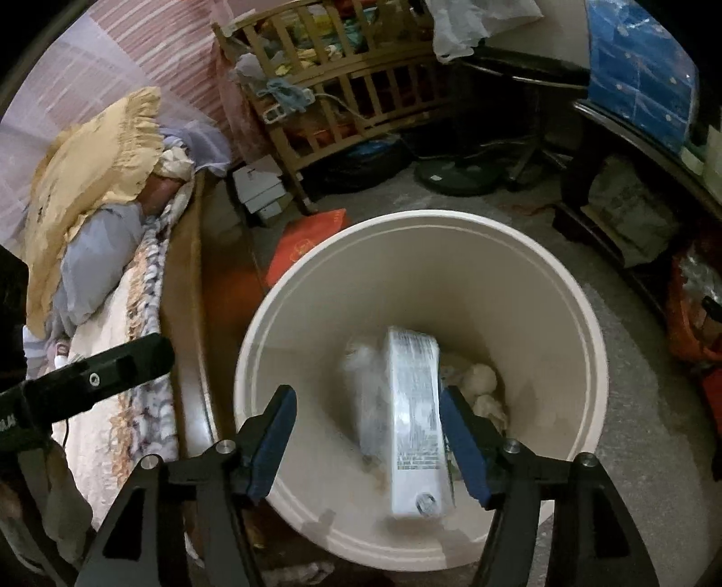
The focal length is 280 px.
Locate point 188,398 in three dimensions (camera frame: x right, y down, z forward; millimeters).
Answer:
(-155, 69, 206)

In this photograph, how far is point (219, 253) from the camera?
1.414 ft

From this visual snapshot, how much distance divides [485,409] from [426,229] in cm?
22.5

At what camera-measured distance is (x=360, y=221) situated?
0.946 m

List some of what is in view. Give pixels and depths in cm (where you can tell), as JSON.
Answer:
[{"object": "milk carton", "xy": [413, 420]}, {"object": "wooden crib", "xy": [352, 90], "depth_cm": 72.4}]

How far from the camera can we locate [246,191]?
0.961 meters

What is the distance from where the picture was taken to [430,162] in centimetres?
97.0

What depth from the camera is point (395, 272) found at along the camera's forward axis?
0.905 ft

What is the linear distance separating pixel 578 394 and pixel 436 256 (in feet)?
0.577

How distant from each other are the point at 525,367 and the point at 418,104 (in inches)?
41.57

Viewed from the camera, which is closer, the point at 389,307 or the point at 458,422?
the point at 458,422

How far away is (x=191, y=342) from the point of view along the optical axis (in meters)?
0.240

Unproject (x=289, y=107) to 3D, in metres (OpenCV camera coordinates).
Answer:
(-0.230, -0.663, 0.663)

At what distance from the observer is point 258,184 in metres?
0.956

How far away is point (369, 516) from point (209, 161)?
0.808 meters

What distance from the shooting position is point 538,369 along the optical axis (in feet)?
0.738

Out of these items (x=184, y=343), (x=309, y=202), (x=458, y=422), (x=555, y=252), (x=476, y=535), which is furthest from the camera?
(x=309, y=202)

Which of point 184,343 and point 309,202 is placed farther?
point 309,202
